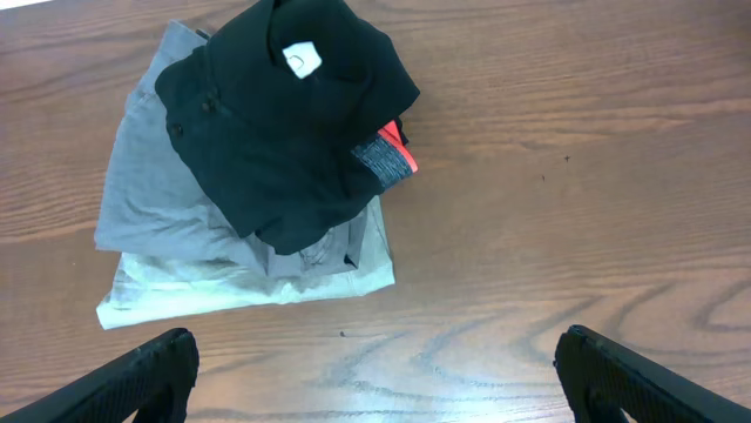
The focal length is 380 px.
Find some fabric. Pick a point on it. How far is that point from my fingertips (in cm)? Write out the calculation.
Where the fingertips would meet: at (374, 347), depth ≈ 9.5 cm
Fabric: at (266, 128), depth ≈ 33.9 cm
Forward = object depth - fingertip depth = 33.9 - 9.5 = 24.4 cm
Right of the fingertips ≈ -9.8 cm
Down from the fingertips ≈ -10.8 cm
Distance = √(forward² + right² + down²) = √(24.4² + (-9.8)² + (-10.8)²) = 28.4 cm
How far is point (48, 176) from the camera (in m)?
0.497
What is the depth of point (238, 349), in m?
0.437
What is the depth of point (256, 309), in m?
0.445
